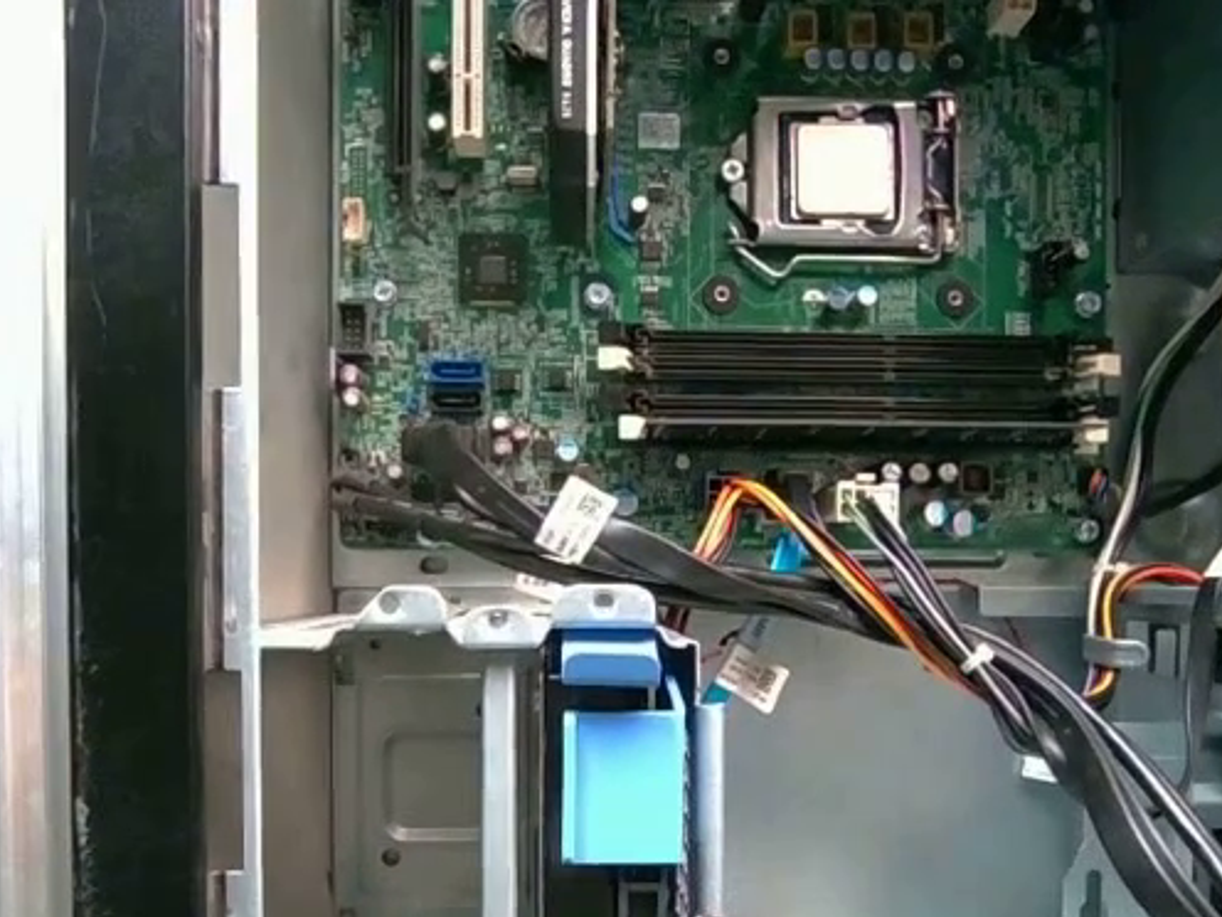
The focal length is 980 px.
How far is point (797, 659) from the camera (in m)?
0.327
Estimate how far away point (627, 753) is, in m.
0.166
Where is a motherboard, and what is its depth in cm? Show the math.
Location: (673, 245)
Opposite edges: (338, 279), (1107, 279)
Size in pixels = 1107 − 338 = 769 px
Physical size ≈ 24.4 cm
Depth = focal length × physical size ÷ size in pixels = 980 × 24.4 ÷ 769 = 31.1 cm
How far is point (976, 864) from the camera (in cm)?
33.2
